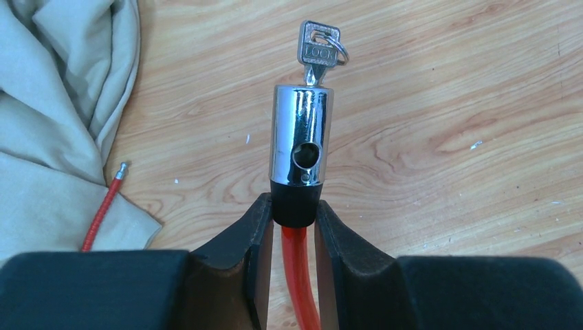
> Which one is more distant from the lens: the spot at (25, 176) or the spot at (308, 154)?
spot at (25, 176)
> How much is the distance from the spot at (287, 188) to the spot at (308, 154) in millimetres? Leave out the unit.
17
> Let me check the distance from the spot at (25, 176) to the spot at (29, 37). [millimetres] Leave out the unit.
92
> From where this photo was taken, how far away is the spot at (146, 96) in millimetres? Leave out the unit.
233
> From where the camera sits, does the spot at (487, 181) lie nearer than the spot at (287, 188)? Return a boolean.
false
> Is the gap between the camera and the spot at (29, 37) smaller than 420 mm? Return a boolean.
true
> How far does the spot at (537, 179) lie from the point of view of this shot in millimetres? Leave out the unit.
206
